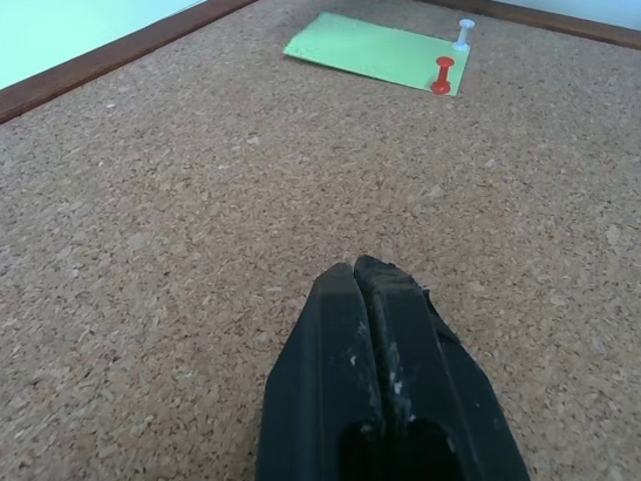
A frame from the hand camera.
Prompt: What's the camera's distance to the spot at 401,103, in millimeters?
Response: Approx. 171mm

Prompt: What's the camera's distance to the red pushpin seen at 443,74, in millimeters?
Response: Approx. 178mm

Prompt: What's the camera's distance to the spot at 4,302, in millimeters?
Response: Approx. 105mm

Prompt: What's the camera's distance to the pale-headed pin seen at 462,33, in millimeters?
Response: Approx. 206mm

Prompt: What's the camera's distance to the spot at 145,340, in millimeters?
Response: Approx. 100mm

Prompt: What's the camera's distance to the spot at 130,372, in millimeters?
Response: Approx. 94mm

